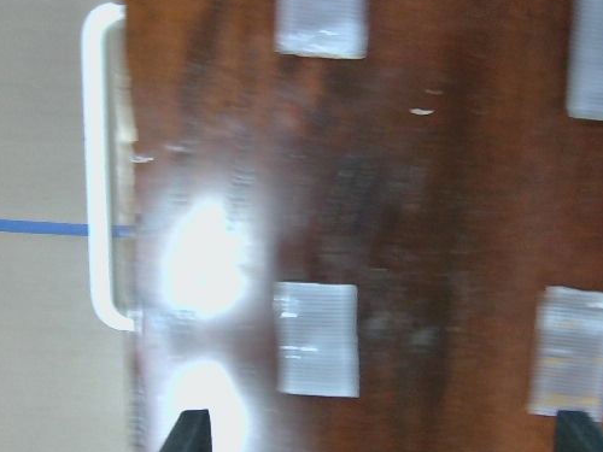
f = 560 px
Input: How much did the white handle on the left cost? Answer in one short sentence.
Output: I can't tell its price from the photo.
Input: Distance of pixel 505,408 from the lens? Answer in cm. Format: JSON
Output: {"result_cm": 24.9}
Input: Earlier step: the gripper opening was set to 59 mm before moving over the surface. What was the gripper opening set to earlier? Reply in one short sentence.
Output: The gripper opening was set to 59 mm.
Input: Distance from the pale handle at pixel 106,170 to pixel 592,375? Answer in cm. Format: JSON
Output: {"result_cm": 28.0}
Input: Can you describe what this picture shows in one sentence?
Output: A blurry view of a shiny, dark reddish-brown surface with several pale rectangular patches on it, beside a light beige area with a white handle and a blue line on the left.
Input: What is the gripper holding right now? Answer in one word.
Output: Nothing
Input: does pixel 413,354 sit further than 10 centimeters away from the lens
Format: JSON
Output: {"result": true}
